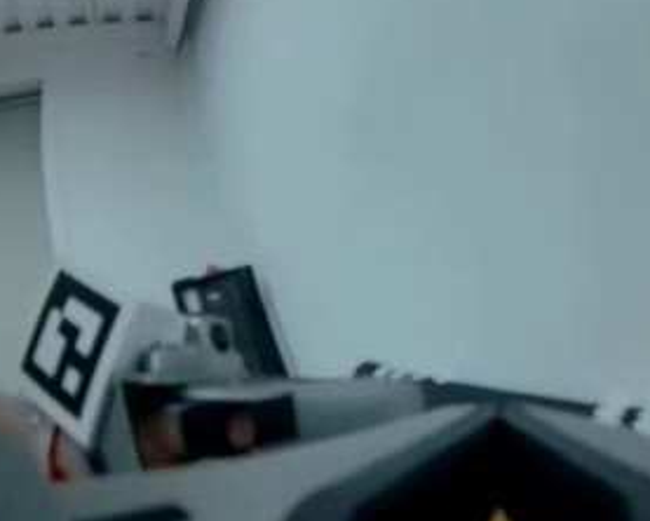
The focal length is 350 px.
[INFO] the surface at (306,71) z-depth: 97 cm
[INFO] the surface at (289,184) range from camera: 122 cm
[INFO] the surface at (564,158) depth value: 37 cm
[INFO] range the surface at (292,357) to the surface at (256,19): 142 cm
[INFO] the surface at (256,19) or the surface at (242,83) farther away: The surface at (242,83)
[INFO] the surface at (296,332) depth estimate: 155 cm
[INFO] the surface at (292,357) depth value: 174 cm
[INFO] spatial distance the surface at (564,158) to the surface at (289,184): 96 cm
